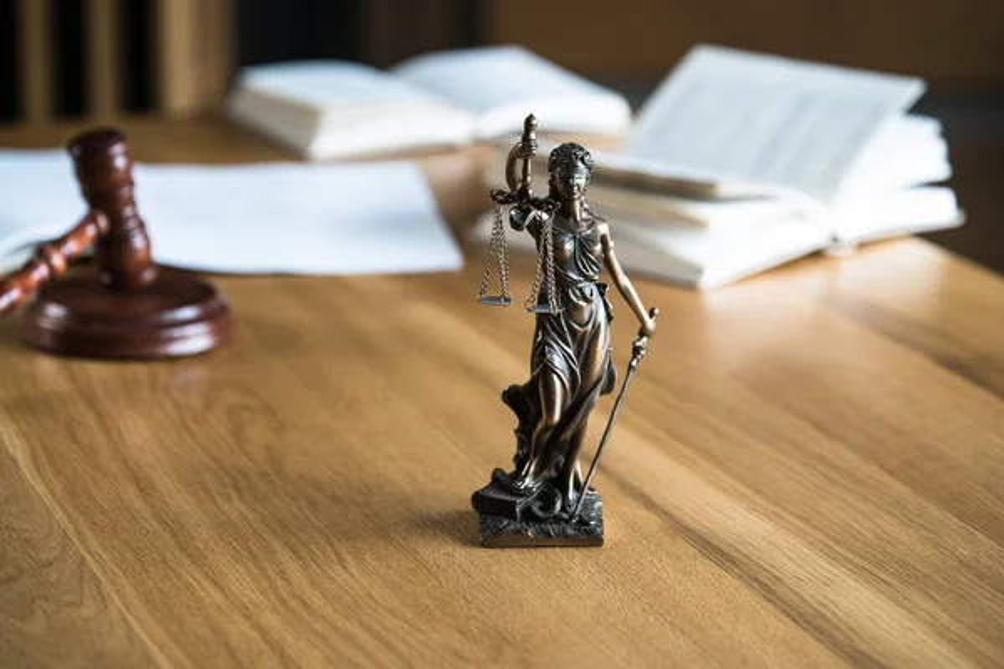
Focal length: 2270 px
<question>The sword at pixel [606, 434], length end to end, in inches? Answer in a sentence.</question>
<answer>Measured along its longest side, the sword at pixel [606, 434] is about 4.1in.</answer>
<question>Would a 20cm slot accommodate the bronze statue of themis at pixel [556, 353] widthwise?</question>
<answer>yes</answer>
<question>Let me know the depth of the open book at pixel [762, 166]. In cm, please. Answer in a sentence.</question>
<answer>The distance from the camera to the open book at pixel [762, 166] is 153.4cm.</answer>
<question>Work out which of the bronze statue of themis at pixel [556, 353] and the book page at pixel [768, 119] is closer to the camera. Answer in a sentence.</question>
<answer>Between the bronze statue of themis at pixel [556, 353] and the book page at pixel [768, 119], the one that comes first in depth is the bronze statue of themis.</answer>
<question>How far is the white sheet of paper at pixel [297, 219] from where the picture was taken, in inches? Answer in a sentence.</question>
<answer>The white sheet of paper at pixel [297, 219] sits 60.6in from the camera.</answer>
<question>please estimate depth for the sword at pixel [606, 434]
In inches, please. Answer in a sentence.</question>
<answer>Measured from the camera, the sword at pixel [606, 434] is 42.1in away.</answer>
